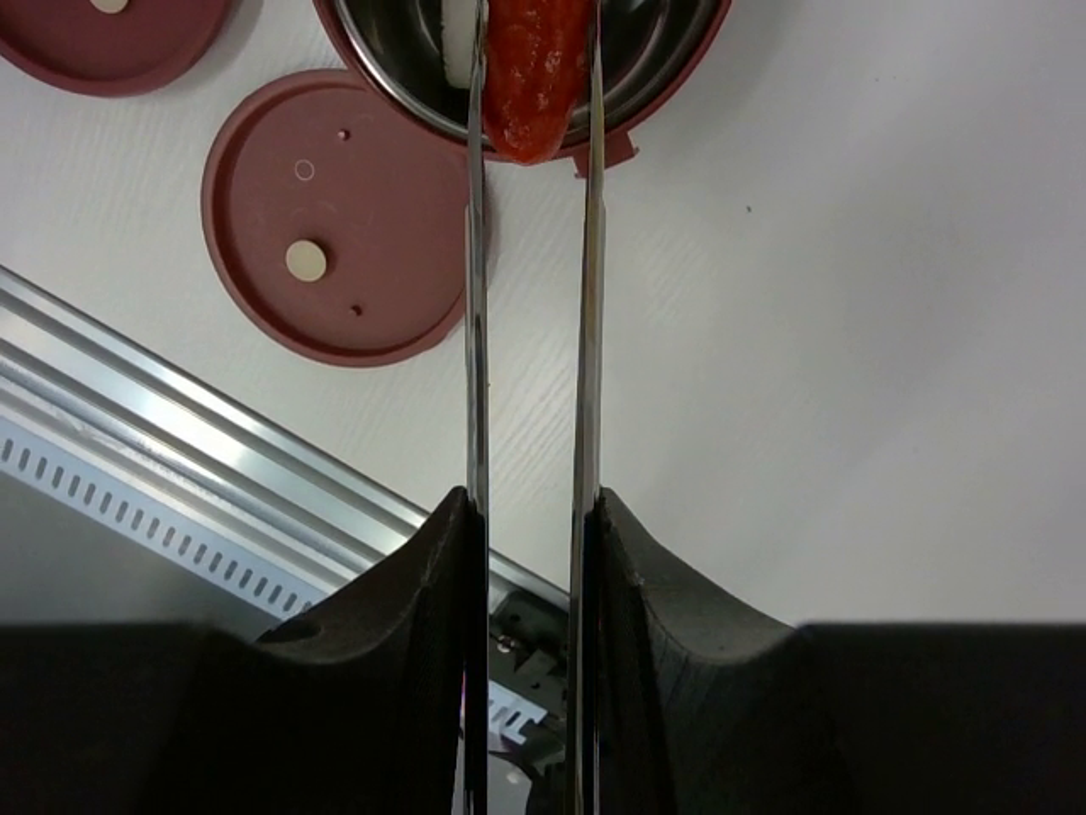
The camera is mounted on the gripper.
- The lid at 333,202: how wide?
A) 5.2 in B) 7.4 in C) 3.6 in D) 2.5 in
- A
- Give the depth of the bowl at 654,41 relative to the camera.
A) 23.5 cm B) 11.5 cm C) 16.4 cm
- A
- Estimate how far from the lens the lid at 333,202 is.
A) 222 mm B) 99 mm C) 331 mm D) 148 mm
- C
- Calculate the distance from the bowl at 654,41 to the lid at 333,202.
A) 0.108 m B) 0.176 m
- B
